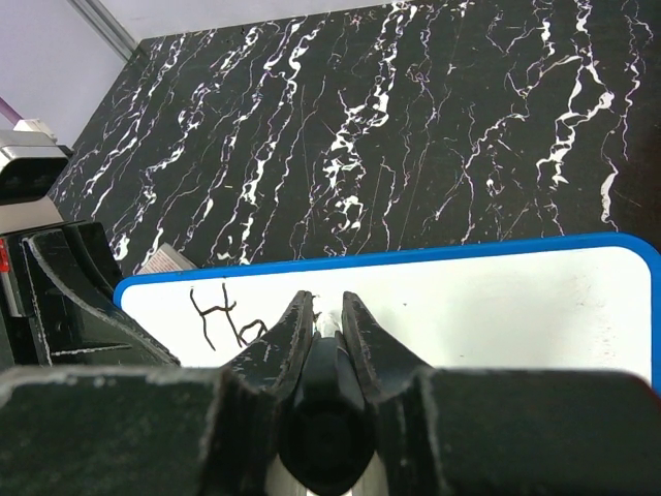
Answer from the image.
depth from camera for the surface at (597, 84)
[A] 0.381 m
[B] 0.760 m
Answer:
[A]
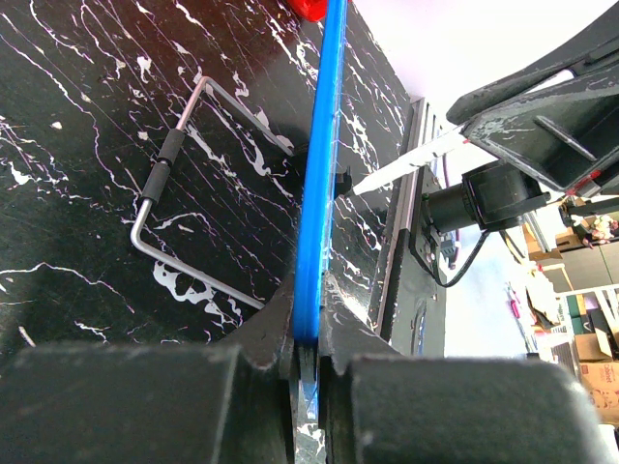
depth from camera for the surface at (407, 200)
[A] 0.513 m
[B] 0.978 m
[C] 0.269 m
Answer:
[A]
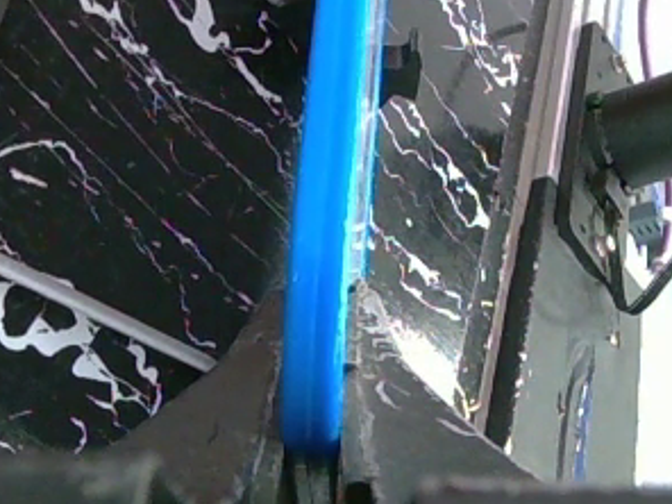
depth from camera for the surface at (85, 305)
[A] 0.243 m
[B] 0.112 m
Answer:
[A]
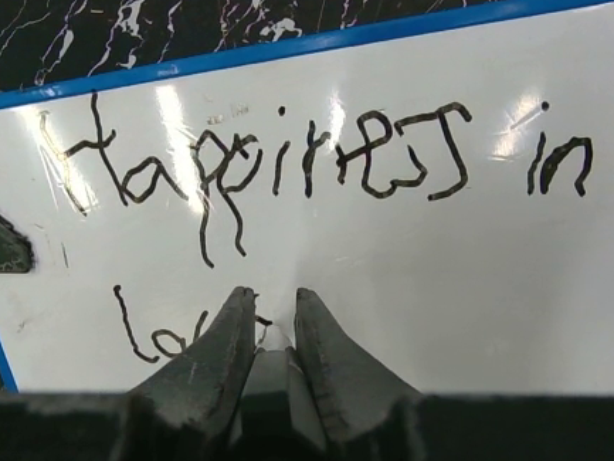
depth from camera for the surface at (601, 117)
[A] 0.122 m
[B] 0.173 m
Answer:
[B]
